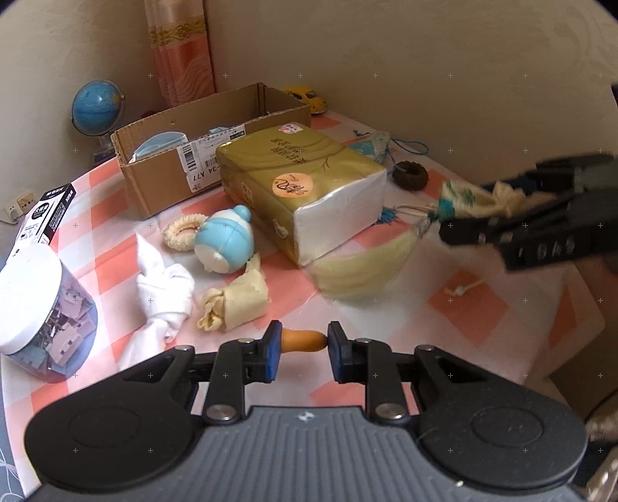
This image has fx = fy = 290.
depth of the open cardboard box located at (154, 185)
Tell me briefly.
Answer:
The depth of the open cardboard box located at (154, 185) is 25.3 cm.
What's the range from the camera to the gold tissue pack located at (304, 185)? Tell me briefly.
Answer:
Measured from the camera, the gold tissue pack located at (304, 185) is 20.1 cm away.
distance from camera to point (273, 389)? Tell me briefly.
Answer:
The camera sees point (273, 389) at a depth of 16.5 cm.
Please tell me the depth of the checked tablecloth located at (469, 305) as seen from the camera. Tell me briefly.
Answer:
The range from the camera to the checked tablecloth located at (469, 305) is 19.9 cm.
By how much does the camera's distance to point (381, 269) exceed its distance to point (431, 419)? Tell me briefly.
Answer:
The depth of point (381, 269) exceeds that of point (431, 419) by 14.3 cm.
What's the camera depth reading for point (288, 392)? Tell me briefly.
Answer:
The range from the camera to point (288, 392) is 16.4 cm.
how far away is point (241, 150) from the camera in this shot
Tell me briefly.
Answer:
Point (241, 150) has a depth from the camera of 24.1 cm.
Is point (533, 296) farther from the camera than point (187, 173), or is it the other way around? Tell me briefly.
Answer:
Of the pair point (533, 296) and point (187, 173), the one farther out is point (187, 173).
